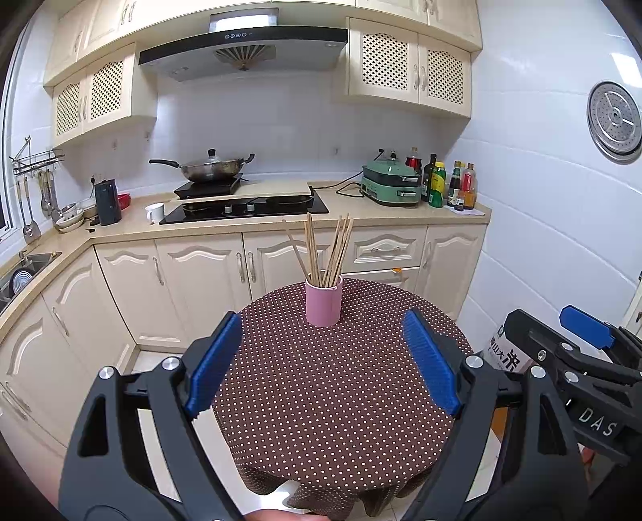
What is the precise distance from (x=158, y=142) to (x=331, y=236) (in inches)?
47.08

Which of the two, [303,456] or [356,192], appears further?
[356,192]

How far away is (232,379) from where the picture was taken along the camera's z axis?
0.397m

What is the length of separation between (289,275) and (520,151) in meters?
1.211

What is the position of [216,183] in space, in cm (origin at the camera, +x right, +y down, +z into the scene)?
(-47.6, -28.7, 101.5)

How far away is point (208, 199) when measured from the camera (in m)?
0.965

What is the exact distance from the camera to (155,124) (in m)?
1.106

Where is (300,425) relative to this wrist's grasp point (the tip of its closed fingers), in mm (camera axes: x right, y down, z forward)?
(-35, 250, 190)

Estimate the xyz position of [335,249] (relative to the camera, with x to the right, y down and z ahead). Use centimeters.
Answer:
(3.0, 0.5, 56.7)

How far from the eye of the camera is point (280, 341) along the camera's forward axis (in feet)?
1.635

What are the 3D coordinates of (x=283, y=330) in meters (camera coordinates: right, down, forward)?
(-0.086, 0.187, 0.529)

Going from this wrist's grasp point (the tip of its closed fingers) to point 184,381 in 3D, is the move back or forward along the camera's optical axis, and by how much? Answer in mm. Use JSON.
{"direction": "back", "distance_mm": 65}

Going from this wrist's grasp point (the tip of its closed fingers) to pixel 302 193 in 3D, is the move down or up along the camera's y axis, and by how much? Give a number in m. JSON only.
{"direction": "up", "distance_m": 0.261}

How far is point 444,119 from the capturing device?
52.32 inches

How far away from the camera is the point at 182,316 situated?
3.444 feet

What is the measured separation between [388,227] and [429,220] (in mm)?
211

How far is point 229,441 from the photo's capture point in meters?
0.279

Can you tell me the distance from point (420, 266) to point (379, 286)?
0.545m

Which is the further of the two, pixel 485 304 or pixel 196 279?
pixel 485 304

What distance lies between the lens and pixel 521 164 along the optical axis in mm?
815

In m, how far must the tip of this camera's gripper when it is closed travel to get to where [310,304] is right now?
0.412

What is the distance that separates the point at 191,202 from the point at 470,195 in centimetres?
142.2

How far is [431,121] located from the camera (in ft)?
4.496

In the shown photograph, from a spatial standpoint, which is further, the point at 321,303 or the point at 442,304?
the point at 442,304

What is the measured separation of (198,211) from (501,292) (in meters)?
1.533

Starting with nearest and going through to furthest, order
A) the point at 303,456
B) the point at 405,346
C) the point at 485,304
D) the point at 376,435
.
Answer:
the point at 303,456
the point at 376,435
the point at 405,346
the point at 485,304

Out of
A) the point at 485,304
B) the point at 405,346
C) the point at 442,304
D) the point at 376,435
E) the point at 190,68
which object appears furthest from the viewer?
the point at 442,304
